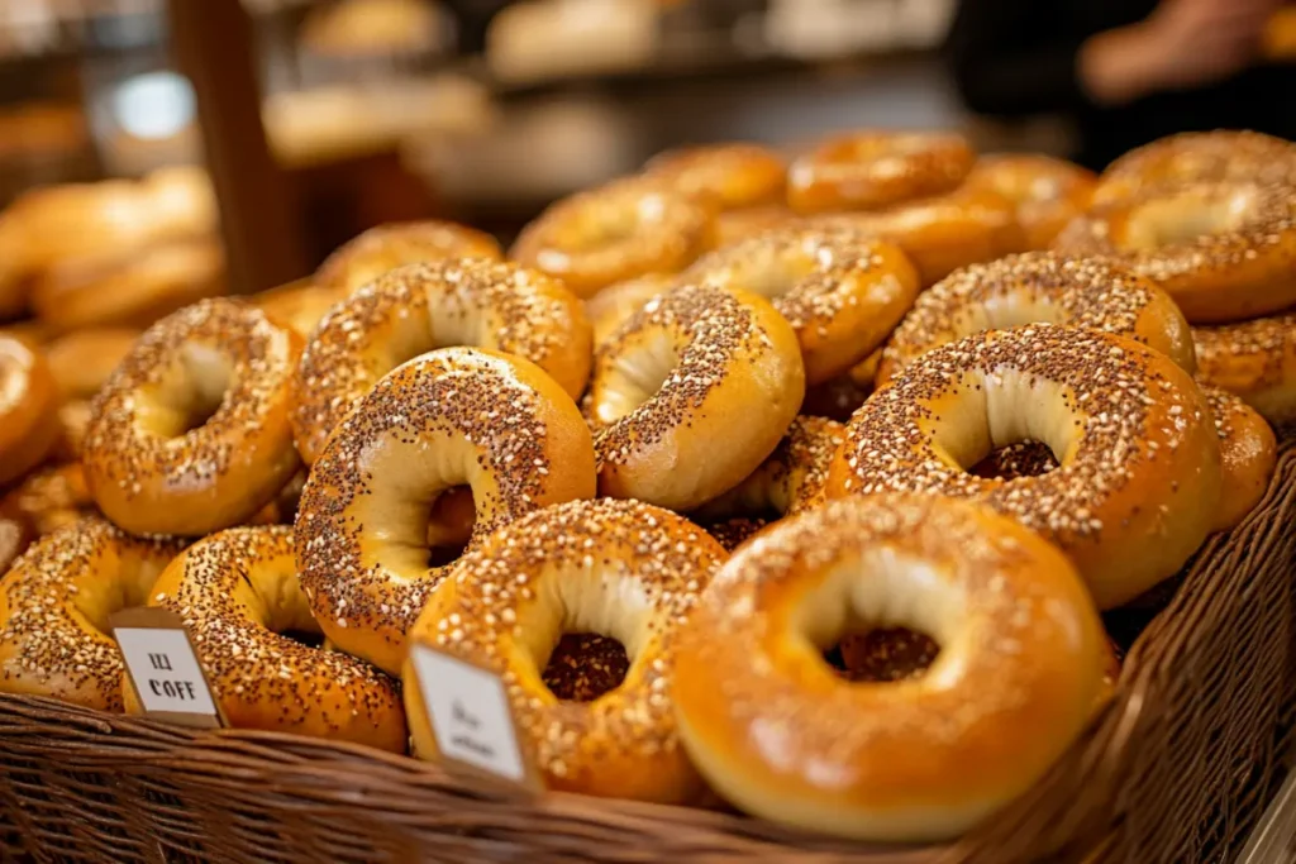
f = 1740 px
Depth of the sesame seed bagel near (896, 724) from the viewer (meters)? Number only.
0.418
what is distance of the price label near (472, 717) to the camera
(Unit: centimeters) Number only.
44.6
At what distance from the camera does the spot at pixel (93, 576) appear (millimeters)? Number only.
618
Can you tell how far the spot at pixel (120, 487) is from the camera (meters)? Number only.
0.622
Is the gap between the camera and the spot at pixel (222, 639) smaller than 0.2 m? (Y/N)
N
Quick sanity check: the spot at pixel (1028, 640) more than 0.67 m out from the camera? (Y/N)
N
